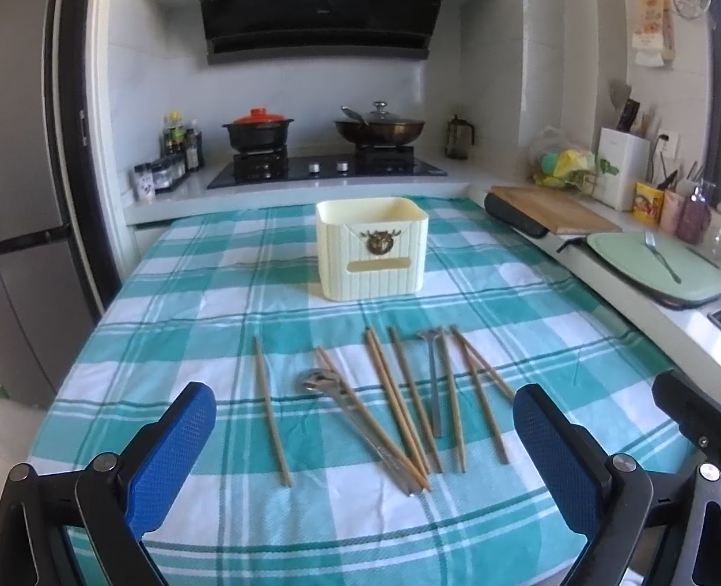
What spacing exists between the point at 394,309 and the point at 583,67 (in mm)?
1083

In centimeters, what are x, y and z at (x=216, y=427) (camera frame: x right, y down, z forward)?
(-15.1, 14.1, 33.3)

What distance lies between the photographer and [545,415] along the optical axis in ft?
0.286

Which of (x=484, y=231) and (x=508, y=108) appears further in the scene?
(x=508, y=108)

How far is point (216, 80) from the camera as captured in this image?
1188 millimetres

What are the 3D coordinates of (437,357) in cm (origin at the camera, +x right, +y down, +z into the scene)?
(9.7, 8.1, 43.6)

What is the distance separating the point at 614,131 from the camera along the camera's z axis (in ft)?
2.643

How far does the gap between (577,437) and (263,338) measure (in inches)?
17.17

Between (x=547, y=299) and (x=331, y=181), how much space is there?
0.693m

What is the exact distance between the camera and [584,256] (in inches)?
22.29

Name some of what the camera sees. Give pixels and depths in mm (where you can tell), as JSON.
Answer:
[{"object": "fork", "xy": [663, 260], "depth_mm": 525}, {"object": "teal checked tablecloth", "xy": [228, 295], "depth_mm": 560}, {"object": "wooden cutting board", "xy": [556, 208], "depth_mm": 747}, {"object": "fridge", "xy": [3, 191]}, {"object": "cream utensil holder", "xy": [372, 249], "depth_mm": 511}, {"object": "knife block", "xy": [622, 162], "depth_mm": 811}]

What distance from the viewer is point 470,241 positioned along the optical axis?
2.466 ft

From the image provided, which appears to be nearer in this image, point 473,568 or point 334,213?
point 473,568

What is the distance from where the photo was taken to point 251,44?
107.2cm

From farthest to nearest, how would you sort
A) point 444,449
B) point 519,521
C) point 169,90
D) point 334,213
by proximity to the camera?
point 169,90 > point 334,213 > point 444,449 > point 519,521

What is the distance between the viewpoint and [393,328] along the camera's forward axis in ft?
1.592

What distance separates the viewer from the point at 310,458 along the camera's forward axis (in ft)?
1.008

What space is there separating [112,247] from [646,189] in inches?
61.88
